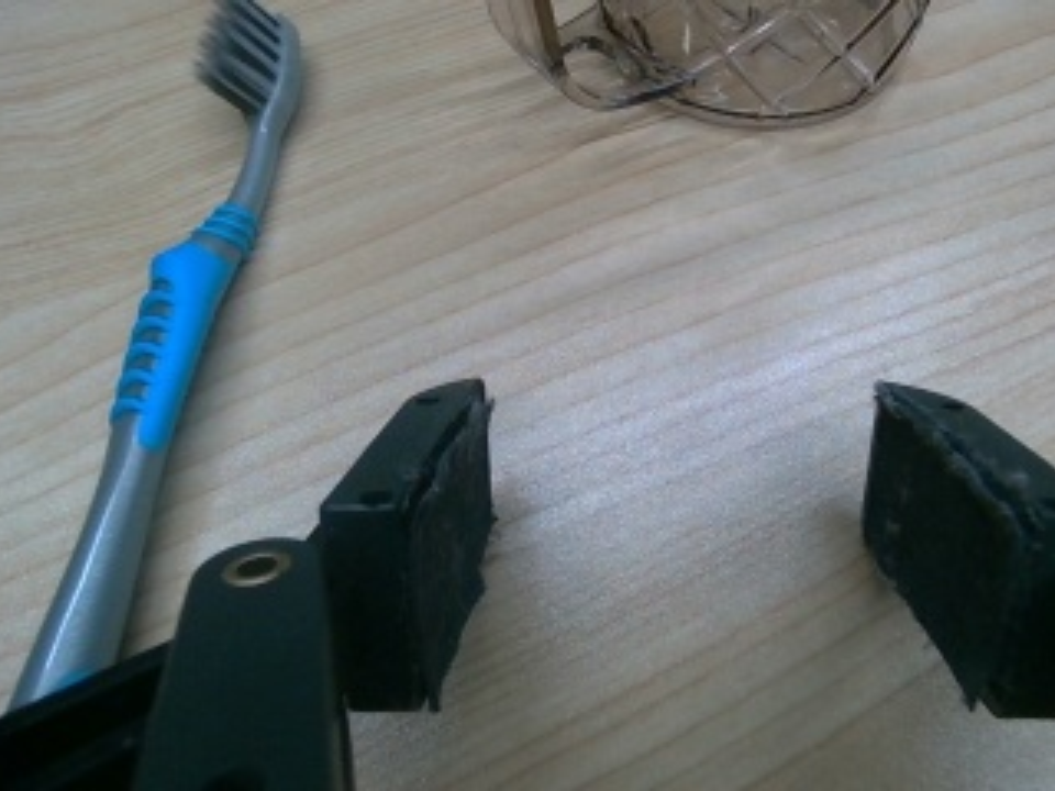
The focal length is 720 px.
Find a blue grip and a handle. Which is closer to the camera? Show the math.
Blue grip: pixel (189, 271), depth: about 11.5 cm
Handle: pixel (631, 80), depth: about 14.4 cm
Compare the depths: 11.5 < 14.4
Closer: blue grip
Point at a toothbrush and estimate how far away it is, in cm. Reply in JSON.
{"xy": [248, 70], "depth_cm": 14.2}
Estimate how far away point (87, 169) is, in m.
0.145
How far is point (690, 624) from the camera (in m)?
0.100
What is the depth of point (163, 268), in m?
0.114
